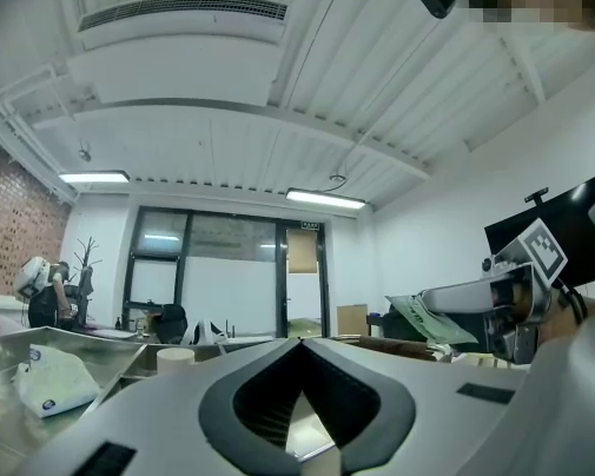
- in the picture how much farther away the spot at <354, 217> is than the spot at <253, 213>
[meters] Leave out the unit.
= 0.60
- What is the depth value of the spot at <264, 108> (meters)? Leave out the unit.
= 1.58
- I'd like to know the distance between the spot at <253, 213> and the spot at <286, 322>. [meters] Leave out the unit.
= 2.08
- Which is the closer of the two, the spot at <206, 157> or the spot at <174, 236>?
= spot at <206, 157>
